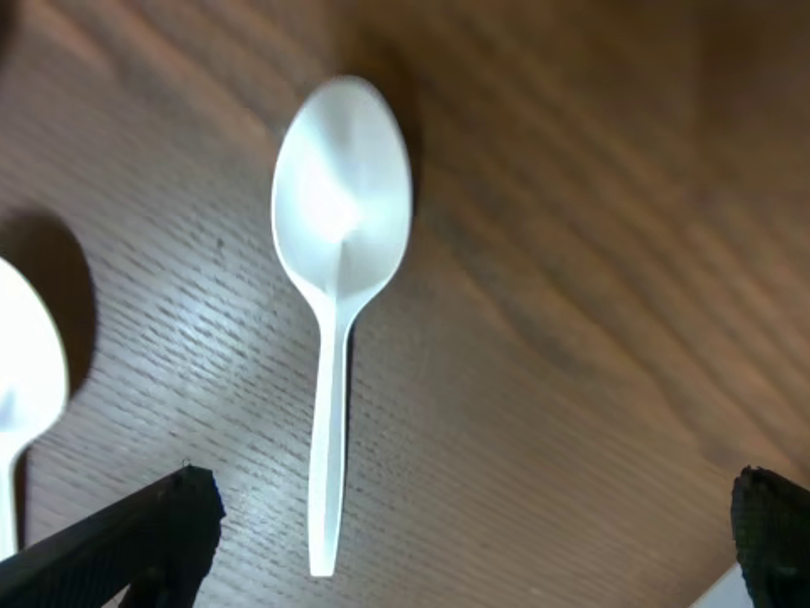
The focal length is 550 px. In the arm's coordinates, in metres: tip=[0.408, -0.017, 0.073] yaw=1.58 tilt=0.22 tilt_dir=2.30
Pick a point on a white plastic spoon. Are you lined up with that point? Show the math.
White plastic spoon: pixel (343, 186)
Where the gripper would land: (422, 330)
Error right in the picture ~ -0.023 m
Error up in the picture ~ 0.046 m
Picture right, in the arm's axes = (cos(yaw), sin(yaw)) = (cos(1.58), sin(1.58)) = (-0.009, 1.000)
Picture up, in the arm's axes = (-sin(yaw), cos(yaw)) = (-1.000, -0.009)
Move = error right * picture right + error up * picture up = -0.023 * (-0.009, 1.000) + 0.046 * (-1.000, -0.009) = (-0.046, -0.023) m
Target = tip + move = (0.408, -0.017) + (-0.046, -0.023) = (0.362, -0.040) m
Distance to move = sqrt((-0.046)**2 + (-0.023)**2) = 0.051 m
Lined up (within 0.02 m)? 0.051 >= 0.02, so no
